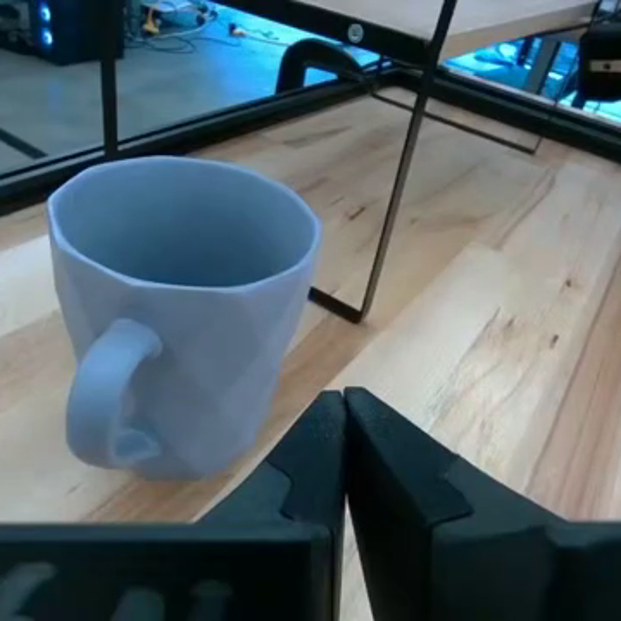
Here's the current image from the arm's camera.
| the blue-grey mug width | 7.3 centimetres |
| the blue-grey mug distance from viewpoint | 15.3 centimetres |
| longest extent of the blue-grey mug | 12.2 centimetres |
